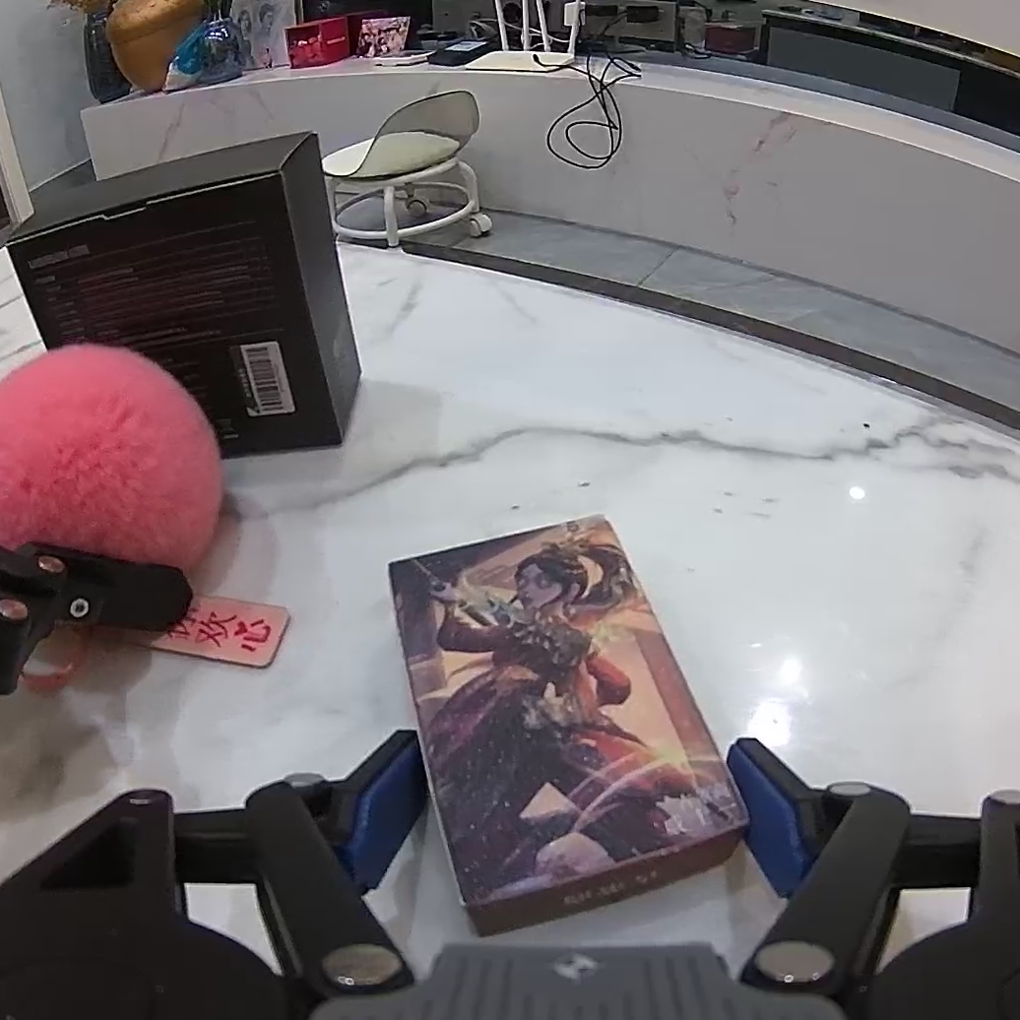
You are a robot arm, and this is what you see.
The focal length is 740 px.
### Depth estimate for the white marble table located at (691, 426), please. Answer in mm. Just the number.
250

### Check whether the width of the flat illustrated card box is under 27 mm. (yes/no)
no

### Give me the depth of the pink tag. Answer in mm. Just the number.
189

### Compute the depth of the flat illustrated card box in camera coordinates. Answer in mm. Just the number.
132

